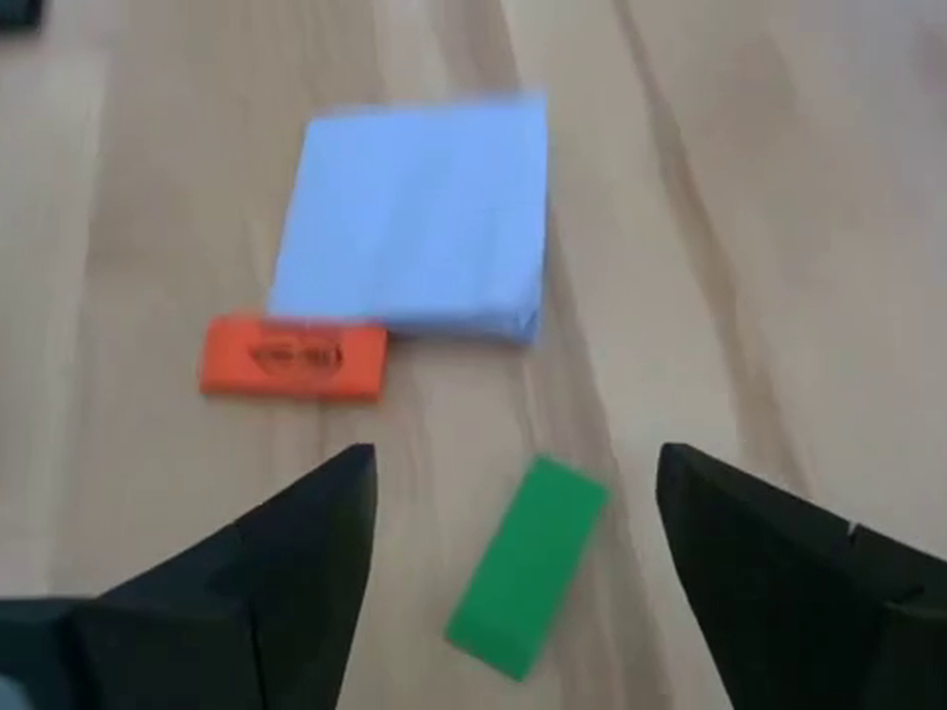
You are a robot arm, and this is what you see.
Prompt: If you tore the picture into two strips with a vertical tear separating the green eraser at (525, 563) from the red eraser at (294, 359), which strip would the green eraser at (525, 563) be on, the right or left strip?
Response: right

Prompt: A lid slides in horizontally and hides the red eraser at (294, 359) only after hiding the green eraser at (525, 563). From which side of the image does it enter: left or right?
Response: right

